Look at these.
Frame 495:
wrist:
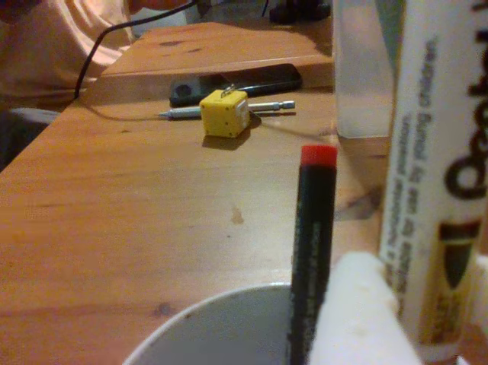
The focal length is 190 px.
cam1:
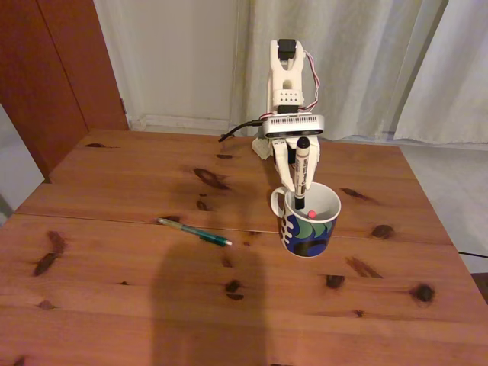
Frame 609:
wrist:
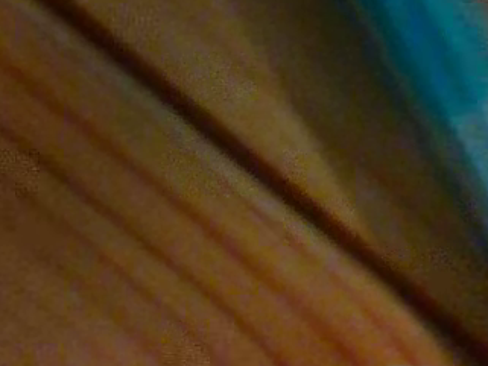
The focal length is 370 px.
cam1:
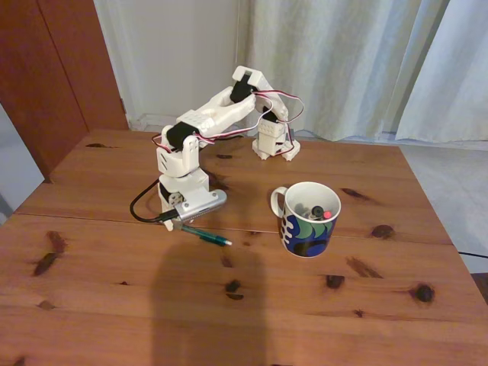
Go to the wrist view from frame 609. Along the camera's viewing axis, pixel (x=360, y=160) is 3 in out.
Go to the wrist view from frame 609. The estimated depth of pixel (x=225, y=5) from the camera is 2 in.
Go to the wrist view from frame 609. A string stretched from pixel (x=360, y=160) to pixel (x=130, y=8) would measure 2 in.
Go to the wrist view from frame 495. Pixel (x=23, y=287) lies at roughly 5 in from the camera.
